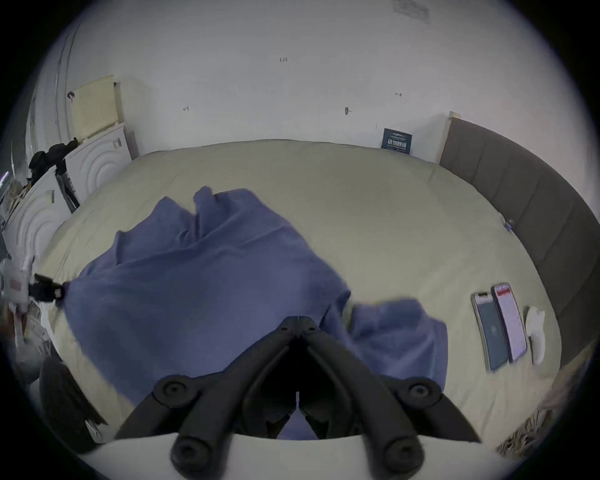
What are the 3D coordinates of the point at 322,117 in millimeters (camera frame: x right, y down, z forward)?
(117, -630, 768)

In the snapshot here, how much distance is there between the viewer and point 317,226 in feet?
1.031

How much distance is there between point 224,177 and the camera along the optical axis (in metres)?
0.470

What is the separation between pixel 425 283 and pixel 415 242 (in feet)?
0.301

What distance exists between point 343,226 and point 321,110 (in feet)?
2.513

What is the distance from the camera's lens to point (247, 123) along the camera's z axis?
81.5cm

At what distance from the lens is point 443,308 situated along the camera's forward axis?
0.634 feet

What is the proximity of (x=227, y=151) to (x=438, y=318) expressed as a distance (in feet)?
2.975

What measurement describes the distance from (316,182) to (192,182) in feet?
1.206

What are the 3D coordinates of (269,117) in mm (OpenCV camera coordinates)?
(-160, -649, 788)

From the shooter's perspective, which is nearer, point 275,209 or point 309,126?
point 275,209

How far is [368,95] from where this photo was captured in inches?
25.60

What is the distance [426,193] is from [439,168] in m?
0.450

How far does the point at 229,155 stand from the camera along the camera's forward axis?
2.130ft

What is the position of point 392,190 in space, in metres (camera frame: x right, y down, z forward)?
(0.252, -0.136, 0.428)

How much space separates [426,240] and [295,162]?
1.495ft

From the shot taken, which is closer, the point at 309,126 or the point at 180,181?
the point at 180,181

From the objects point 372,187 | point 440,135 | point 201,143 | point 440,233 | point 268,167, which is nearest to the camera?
point 440,233

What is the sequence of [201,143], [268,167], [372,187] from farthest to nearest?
[201,143] > [268,167] > [372,187]

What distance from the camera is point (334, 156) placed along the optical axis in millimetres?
632

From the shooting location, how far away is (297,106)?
0.738m

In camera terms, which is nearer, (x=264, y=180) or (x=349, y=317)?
(x=349, y=317)

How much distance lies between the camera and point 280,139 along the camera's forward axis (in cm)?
87.3
